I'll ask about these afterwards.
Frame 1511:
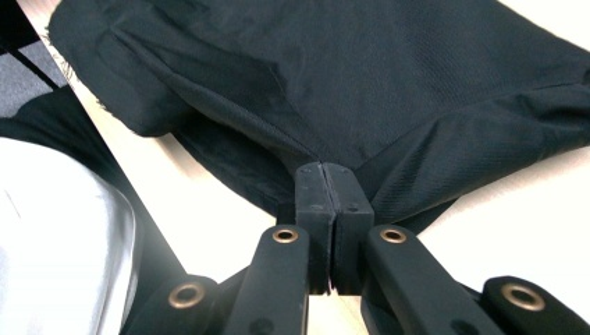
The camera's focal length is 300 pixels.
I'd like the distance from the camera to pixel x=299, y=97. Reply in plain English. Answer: Measured from the camera, pixel x=299, y=97 is 202 millimeters away.
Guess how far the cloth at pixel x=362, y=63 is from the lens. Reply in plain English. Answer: Measured from the camera, the cloth at pixel x=362, y=63 is 204 millimeters away.
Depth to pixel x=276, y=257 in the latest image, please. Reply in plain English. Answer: Pixel x=276, y=257 in the latest image is at a depth of 64 millimeters.
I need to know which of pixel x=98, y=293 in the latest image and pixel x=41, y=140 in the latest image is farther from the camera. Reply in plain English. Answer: In terms of distance to the camera, between pixel x=98, y=293 in the latest image and pixel x=41, y=140 in the latest image the larger belongs to pixel x=41, y=140 in the latest image.
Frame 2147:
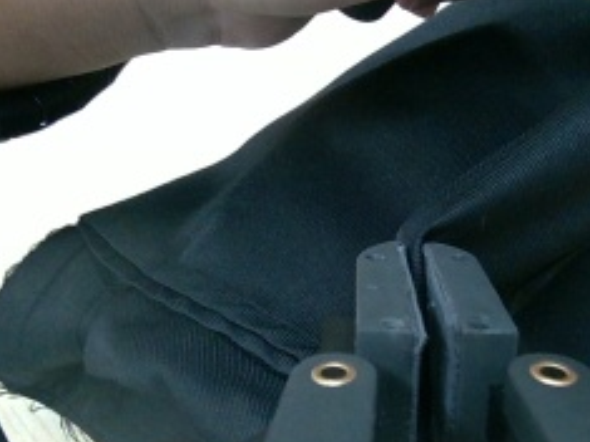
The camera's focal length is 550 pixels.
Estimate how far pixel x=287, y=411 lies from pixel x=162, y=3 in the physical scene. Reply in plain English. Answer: The 3D distance between pixel x=162, y=3 and pixel x=287, y=411 comes to 81 millimeters.
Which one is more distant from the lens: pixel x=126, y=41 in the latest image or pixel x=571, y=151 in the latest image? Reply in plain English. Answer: Comparing pixel x=571, y=151 in the latest image and pixel x=126, y=41 in the latest image, the more distant object is pixel x=126, y=41 in the latest image.
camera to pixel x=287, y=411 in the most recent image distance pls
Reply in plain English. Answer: From where the picture was taken, pixel x=287, y=411 in the most recent image is about 62 millimeters away.
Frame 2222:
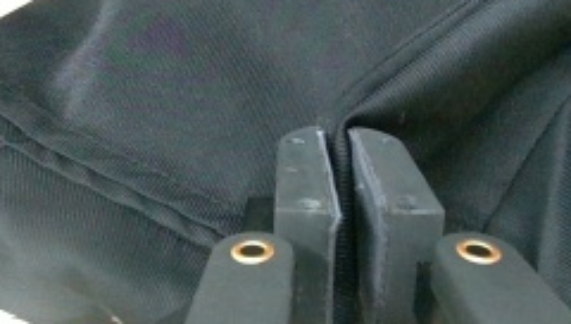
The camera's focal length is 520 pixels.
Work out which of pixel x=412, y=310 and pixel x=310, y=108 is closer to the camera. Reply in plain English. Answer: Between pixel x=412, y=310 and pixel x=310, y=108, the one that comes first in depth is pixel x=412, y=310.
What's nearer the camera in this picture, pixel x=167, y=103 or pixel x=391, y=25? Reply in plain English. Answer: Between pixel x=391, y=25 and pixel x=167, y=103, the nearer to the camera turns out to be pixel x=391, y=25.
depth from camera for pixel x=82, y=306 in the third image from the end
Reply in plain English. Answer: In camera coordinates, pixel x=82, y=306 in the third image from the end has a depth of 188 millimeters.
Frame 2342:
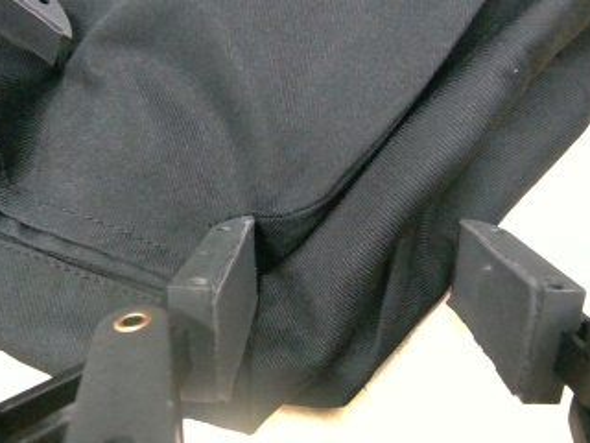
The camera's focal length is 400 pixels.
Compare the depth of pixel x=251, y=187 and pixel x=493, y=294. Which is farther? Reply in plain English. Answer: Between pixel x=251, y=187 and pixel x=493, y=294, the greater distance from the camera belongs to pixel x=251, y=187.
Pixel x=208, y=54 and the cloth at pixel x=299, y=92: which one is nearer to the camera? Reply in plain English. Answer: In this photo, of pixel x=208, y=54 and the cloth at pixel x=299, y=92, the one closer to the camera is the cloth at pixel x=299, y=92.
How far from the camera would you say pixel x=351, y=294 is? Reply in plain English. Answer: The distance between the camera and pixel x=351, y=294 comes out to 87 millimeters.
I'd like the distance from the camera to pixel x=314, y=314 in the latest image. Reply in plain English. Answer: Pixel x=314, y=314 in the latest image appears at a camera distance of 89 millimeters.
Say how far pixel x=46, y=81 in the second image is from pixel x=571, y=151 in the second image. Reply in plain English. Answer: Straight-line distance, pixel x=46, y=81 in the second image to pixel x=571, y=151 in the second image: 107 millimeters.
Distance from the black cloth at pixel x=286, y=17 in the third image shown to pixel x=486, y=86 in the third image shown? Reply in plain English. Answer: Measured point to point, pixel x=486, y=86 in the third image shown and the black cloth at pixel x=286, y=17 in the third image shown are 55 millimeters apart.
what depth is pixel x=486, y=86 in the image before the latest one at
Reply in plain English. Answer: Relative to the camera, pixel x=486, y=86 in the image before the latest one sits at a depth of 113 millimeters.
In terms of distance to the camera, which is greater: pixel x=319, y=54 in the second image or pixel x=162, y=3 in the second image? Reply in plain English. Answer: Of pixel x=319, y=54 in the second image and pixel x=162, y=3 in the second image, the one with the larger depth is pixel x=319, y=54 in the second image.
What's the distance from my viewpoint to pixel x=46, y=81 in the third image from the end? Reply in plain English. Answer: Pixel x=46, y=81 in the third image from the end appears at a camera distance of 123 millimeters.
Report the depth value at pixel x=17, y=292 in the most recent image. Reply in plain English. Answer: Seen from the camera, pixel x=17, y=292 in the most recent image lies at a depth of 108 millimeters.
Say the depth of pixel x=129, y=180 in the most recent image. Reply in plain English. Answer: The distance from the camera to pixel x=129, y=180 in the most recent image is 114 millimeters.
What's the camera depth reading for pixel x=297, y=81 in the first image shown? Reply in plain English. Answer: The depth at pixel x=297, y=81 in the first image shown is 206 millimeters.
